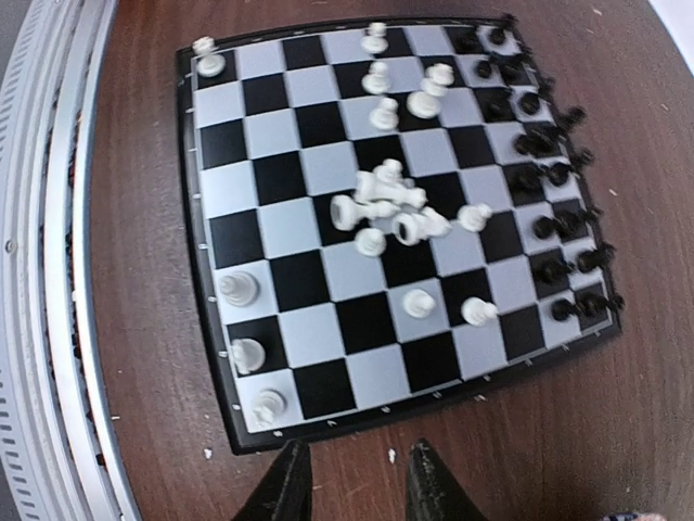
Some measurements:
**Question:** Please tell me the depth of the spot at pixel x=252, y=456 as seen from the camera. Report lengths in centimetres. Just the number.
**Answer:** 20.2

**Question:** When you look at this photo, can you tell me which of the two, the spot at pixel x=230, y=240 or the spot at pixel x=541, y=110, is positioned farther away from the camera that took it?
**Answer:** spot at pixel x=541, y=110

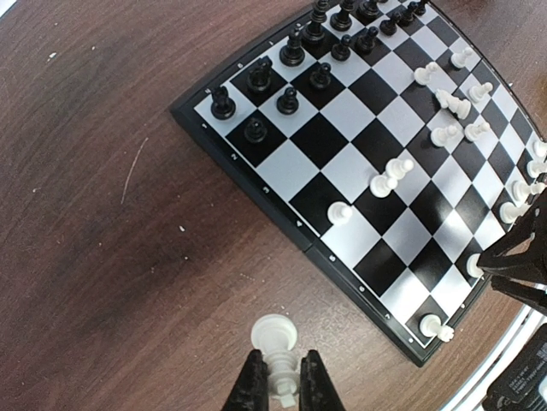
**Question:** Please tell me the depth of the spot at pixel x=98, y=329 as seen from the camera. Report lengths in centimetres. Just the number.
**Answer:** 19.2

